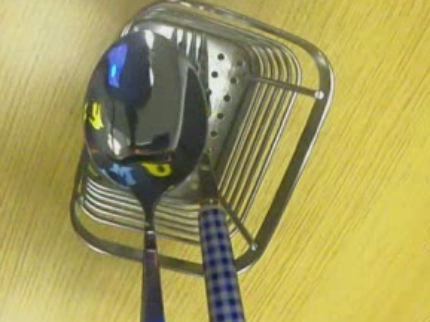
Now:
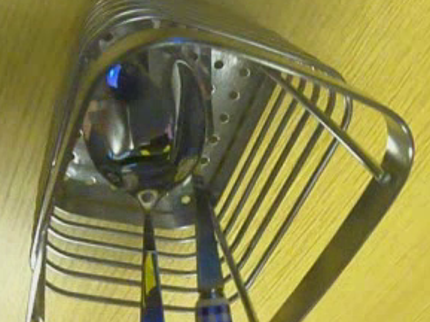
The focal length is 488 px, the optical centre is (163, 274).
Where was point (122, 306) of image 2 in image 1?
[139, 302]
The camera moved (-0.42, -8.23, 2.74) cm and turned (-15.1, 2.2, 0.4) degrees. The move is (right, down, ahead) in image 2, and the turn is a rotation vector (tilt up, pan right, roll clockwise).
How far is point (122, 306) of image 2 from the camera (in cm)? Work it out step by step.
In image 1: (139, 302)
Lens distortion: small
Corrected for the turn = (139, 302) rotated by (15.1, -2.2, -0.4) degrees = (119, 172)
Shift in y = 172 - 306 = -134 px
Pixels from centre = 172 - 274 = -102 px
Depth = (focal length * move down - pixels from centre * move ahead) / shift = (488 * (-8.23) - (-102) * 2.74) / (-134) = (-4016.24 - (-279.48)) / (-134) = -3736.76 / (-134) = 27.9 cm
